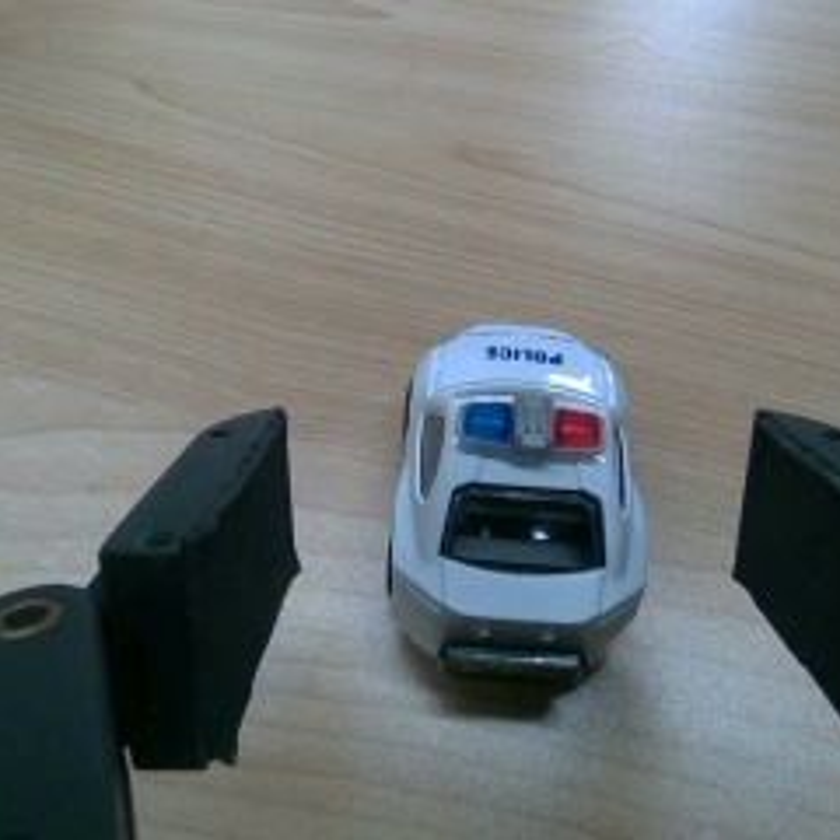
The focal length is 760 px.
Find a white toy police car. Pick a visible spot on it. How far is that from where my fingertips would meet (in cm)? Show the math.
Where the fingertips would meet: at (510, 463), depth ≈ 11.2 cm
White toy police car: at (516, 502), depth ≈ 11.3 cm
Forward = object depth − fingertip depth = 11.3 − 11.2 = 0.1 cm
Right of the fingertips ≈ 0.1 cm
Down from the fingertips ≈ 0.6 cm
Total distance = √(forward² + right² + down²) = √(0.1² + 0.1² + 0.6²) = 0.6 cm
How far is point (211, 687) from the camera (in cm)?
7.2
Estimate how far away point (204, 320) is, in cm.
16.8
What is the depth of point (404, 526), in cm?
11.8
